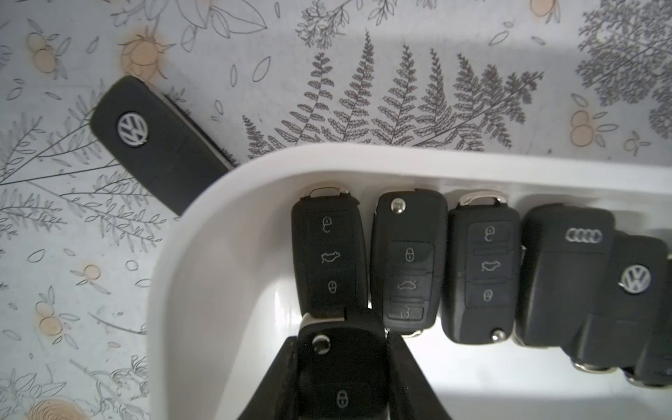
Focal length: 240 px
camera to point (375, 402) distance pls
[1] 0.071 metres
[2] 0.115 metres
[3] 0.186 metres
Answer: 1
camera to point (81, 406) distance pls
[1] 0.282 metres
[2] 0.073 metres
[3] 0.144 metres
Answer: 3
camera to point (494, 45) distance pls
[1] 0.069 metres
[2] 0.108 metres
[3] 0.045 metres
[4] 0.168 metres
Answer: 2
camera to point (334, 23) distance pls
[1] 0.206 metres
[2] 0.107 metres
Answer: 2
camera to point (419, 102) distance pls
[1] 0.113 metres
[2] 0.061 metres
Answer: 1
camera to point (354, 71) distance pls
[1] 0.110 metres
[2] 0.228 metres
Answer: 1
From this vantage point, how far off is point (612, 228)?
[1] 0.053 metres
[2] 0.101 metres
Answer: 2
